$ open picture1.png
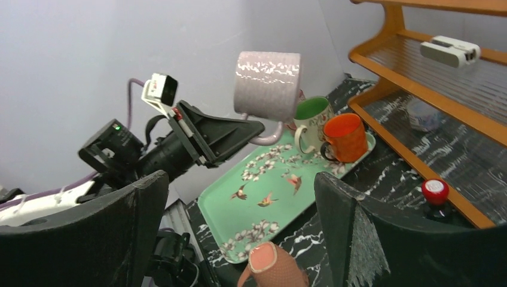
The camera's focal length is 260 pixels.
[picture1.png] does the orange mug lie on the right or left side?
Right
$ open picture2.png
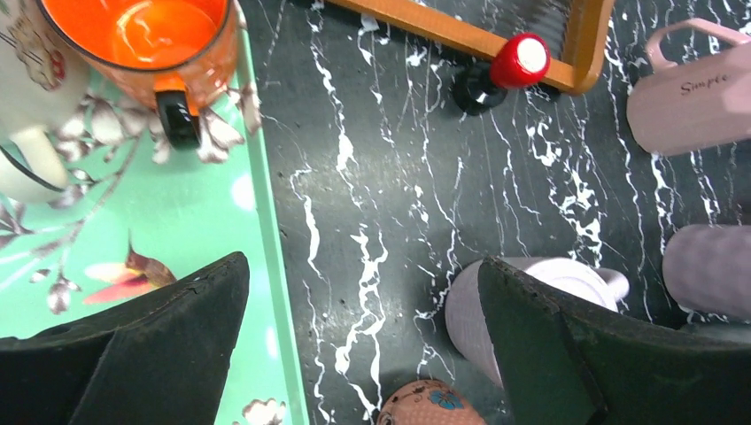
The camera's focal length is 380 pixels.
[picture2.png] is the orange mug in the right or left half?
Left
